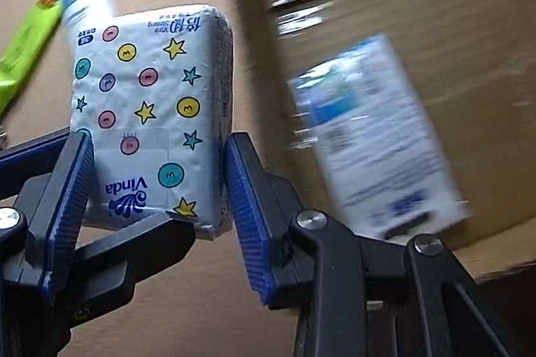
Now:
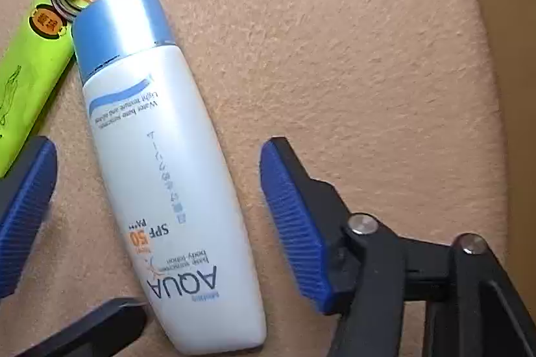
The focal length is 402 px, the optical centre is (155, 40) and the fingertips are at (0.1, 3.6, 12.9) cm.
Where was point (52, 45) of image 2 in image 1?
[48, 12]
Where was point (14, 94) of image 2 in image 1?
[27, 40]
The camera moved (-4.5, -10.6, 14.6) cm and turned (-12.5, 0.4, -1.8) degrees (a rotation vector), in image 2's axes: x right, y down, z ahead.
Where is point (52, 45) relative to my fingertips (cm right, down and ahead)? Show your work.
Same point in image 1: (48, 12)
Lens distortion: small
Corrected for the turn = (48, 12) rotated by (12.5, -0.4, 1.8) degrees = (43, -83)
Shift in y = -83 - 45 = -128 px
Pixels from centre = -83 - 40 = -123 px
Depth = (focal length * move down - pixels from centre * move ahead) / shift = (402 * (-10.6) - (-123) * 14.6) / (-128) = (-4261.2 - (-1795.8)) / (-128) = -2465.4 / (-128) = 19.3 cm
Right of the camera ≈ -5.1 cm
Down from the camera ≈ 0.3 cm
From the fingertips = (right, down, depth) - fingertips = (-5.1, 0.3, 19.3) - (0.1, 3.6, 12.9) = (-5.2, -3.3, 6.4) cm
If I closed now, would that point be between the fingertips? no
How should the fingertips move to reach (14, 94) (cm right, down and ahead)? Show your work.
Same point in image 1: (27, 40)
Lens distortion: small
Corrected for the turn = (27, 40) rotated by (12.5, -0.4, 1.8) degrees = (22, -53)
Shift in y = -53 - 94 = -147 px
Pixels from centre = -53 - 40 = -93 px
Depth = (focal length * move down - pixels from centre * move ahead) / shift = (402 * (-10.6) - (-93) * 14.6) / (-147) = (-4261.2 - (-1357.8)) / (-147) = -2903.4 / (-147) = 19.8 cm
Right of the camera ≈ -7.3 cm
Down from the camera ≈ 2.8 cm
From the fingertips = (right, down, depth) - fingertips = (-7.3, 2.8, 19.8) - (0.1, 3.6, 12.9) = (-7.4, -0.8, 6.9) cm
If I closed now, would that point be between the fingertips? no
